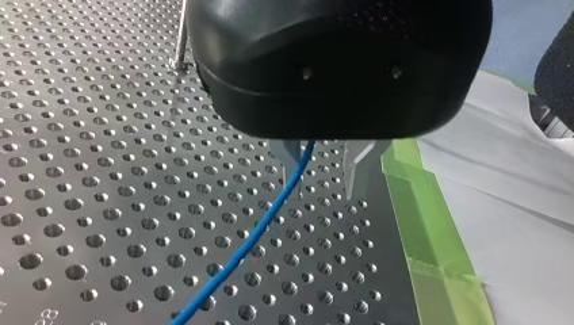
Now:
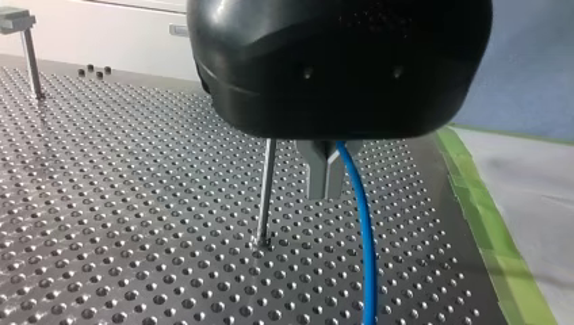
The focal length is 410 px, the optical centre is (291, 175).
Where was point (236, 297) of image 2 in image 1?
[143, 93]
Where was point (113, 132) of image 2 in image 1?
out of view
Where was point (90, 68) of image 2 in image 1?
out of view
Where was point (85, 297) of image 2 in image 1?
out of view
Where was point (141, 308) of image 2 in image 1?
[49, 81]
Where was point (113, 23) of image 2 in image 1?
out of view
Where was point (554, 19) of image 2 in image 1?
out of view
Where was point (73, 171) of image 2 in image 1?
out of view
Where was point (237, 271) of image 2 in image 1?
[149, 79]
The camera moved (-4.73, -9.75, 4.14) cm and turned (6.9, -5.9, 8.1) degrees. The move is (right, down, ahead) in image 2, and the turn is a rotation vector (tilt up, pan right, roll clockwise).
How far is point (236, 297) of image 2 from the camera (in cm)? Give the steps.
Same point in image 1: (143, 93)
Lens distortion: small
Without the rotation = (143, 93) rotated by (-6.9, 5.9, -8.1) degrees = (185, 163)
Disparity in y = 163 - 297 = -134 px
Pixels from centre = 163 - 175 = -12 px
Depth = (focal length * move down - pixels from centre * move ahead) / disparity = (410 * (-9.75) - (-12) * 4.14) / (-134) = (-3997.5 - (-49.68)) / (-134) = -3947.82 / (-134) = 29.5 cm
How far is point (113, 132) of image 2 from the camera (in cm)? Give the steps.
Same point in image 1: out of view, so can't triangulate
Depth by eye: about 49.9 cm
